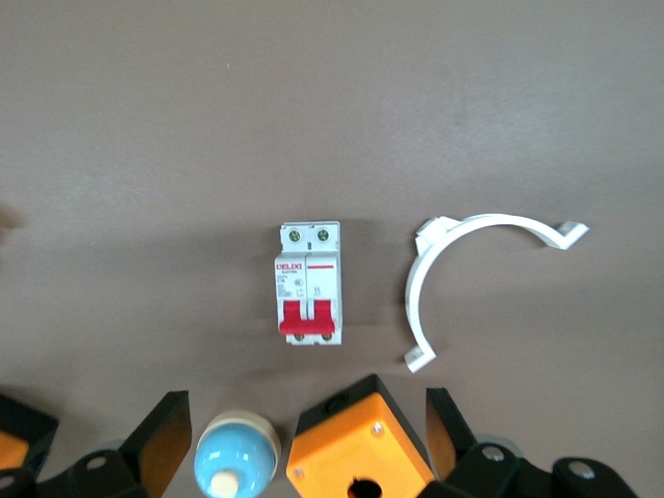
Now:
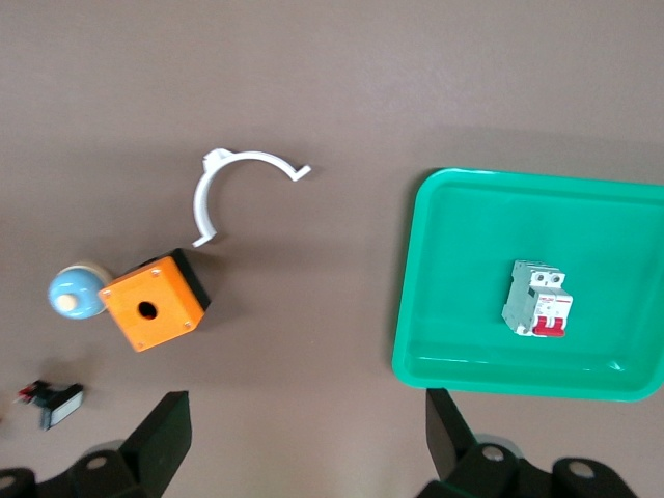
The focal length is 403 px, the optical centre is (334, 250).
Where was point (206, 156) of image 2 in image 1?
[421, 231]
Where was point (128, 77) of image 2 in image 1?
[294, 135]
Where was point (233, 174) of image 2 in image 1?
[455, 250]
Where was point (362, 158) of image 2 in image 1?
[654, 200]
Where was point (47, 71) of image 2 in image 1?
[182, 145]
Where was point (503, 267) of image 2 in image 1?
out of view
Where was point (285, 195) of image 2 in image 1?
[536, 273]
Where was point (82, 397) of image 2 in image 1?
out of view
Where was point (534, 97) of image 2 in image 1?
out of view
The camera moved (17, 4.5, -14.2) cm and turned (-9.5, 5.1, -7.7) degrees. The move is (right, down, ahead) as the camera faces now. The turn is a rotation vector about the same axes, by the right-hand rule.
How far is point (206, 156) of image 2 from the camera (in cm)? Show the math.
In image 1: (421, 231)
Lens distortion: small
Corrected for the turn = (421, 231) rotated by (9.5, -5.1, 7.7) degrees = (392, 173)
Shift in x = 392 - 206 = 186 px
Pixels from centre = 392 - 334 = 58 px
Depth = (focal length × move right - pixels from centre × move ahead) / shift = (403 × 17 - 58 × (-14.2)) / 186 = (6851 - (-823.6)) / 186 = 7674.6 / 186 = 41.3 cm
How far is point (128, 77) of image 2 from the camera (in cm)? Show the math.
In image 1: (294, 135)
Lens distortion: small
Corrected for the turn = (294, 135) rotated by (9.5, -5.1, 7.7) degrees = (275, 49)
Shift in x = 275 - 128 = 147 px
Pixels from centre = 275 - 334 = -59 px
Depth = (focal length × move right - pixels from centre × move ahead) / shift = (403 × 17 - (-59) × (-14.2)) / 147 = (6851 - 837.8) / 147 = 6013.2 / 147 = 40.9 cm
